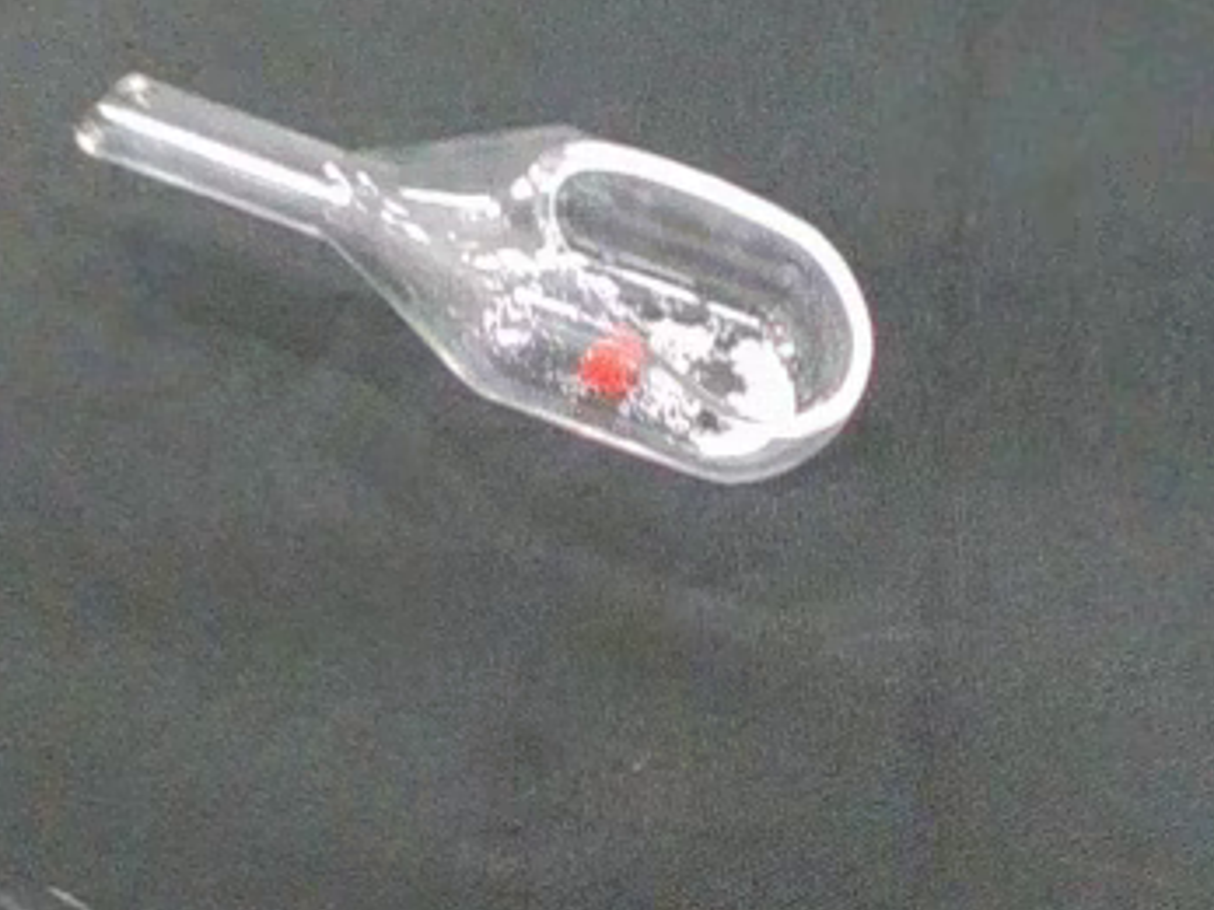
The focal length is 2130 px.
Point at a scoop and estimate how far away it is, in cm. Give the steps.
Position in the image: (554, 323)
Opposite edges: (102, 96), (866, 390)
Span in pixels = √((866 − 102)² + (390 − 96)²) = 819 px
Real span ≈ 10.9 cm
Depth = focal length × real span ÷ span in pixels = 2130 × 10.9 ÷ 819 = 28.3 cm
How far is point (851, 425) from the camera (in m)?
0.292
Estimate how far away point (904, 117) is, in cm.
32.0
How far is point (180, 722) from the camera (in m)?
0.257
